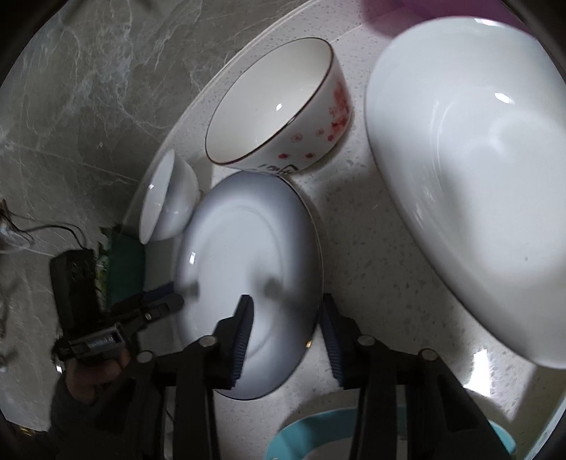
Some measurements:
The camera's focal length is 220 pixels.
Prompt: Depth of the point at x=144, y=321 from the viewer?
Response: 6.4 inches

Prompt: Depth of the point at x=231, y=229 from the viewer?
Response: 7.6 inches

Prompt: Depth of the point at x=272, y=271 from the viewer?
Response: 6.0 inches

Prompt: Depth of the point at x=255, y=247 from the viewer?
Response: 6.6 inches

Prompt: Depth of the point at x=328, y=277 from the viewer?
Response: 5.3 inches

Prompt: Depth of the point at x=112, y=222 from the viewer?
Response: 14.5 inches

